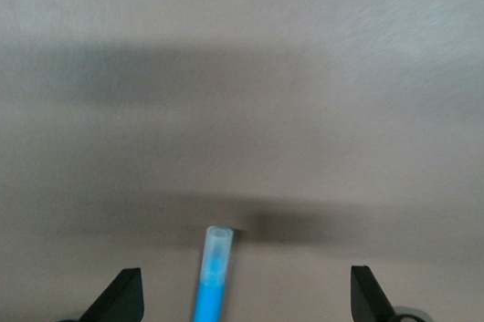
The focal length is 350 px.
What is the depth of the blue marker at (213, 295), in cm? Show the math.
Real span ≈ 1.5 cm
Edge pixels: (198, 293), (222, 297)
Apparent span = sqrt((222 - 198)^2 + (297 - 293)^2) = 24 px
Distance from the camera = focal length * real span / apparent span = 350 * 1.5 / 24 = 21.9 cm
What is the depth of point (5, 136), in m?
0.199
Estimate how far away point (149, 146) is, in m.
0.198
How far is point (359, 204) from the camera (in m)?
0.205
